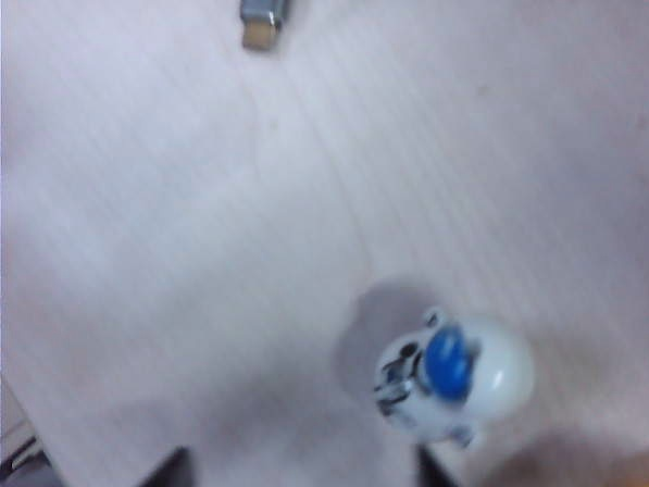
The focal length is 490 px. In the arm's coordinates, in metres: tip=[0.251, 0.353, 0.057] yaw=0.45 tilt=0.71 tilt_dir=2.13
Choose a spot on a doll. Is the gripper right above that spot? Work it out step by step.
Doll: at (458, 374)
Going straight down, the gripper lands at: (326, 429)
Error right in the picture ~ 0.029 m
Error up in the picture ~ 0.016 m
Picture right, in the arm's axes = (cos(yaw), sin(yaw)) = (cos(0.45), sin(0.45)) = (0.900, 0.435)
Picture up, in the arm's axes = (-sin(yaw), cos(yaw)) = (-0.435, 0.900)
Move = error right * picture right + error up * picture up = 0.029 * (0.900, 0.435) + 0.016 * (-0.435, 0.900) = (0.019, 0.027) m
New position = tip + move = (0.251, 0.353) + (0.019, 0.027) = (0.270, 0.380) m
Distance to move = sqrt(0.019**2 + 0.027**2) = 0.033 m
Lined up (within 0.02 m)? 0.033 >= 0.02, so no
